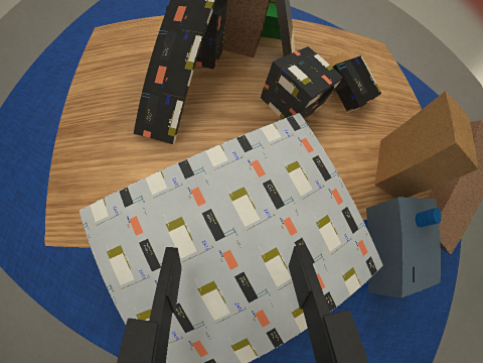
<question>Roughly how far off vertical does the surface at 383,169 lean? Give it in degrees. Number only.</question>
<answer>0</answer>
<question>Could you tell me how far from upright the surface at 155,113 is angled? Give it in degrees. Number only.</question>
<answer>54</answer>
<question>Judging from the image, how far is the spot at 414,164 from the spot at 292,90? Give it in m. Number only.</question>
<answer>0.167</answer>
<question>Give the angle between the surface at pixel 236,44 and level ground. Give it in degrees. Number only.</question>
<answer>90</answer>
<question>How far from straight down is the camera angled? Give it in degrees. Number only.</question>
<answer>19</answer>
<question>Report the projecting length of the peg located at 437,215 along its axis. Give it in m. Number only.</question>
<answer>0.029</answer>
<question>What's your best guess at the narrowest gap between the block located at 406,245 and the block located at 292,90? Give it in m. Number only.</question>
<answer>0.146</answer>
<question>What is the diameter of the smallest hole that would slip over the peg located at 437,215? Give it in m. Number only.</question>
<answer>0.018</answer>
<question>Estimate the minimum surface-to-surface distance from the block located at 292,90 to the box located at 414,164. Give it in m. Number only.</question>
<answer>0.113</answer>
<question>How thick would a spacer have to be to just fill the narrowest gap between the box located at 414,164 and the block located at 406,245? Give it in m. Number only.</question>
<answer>0.011</answer>
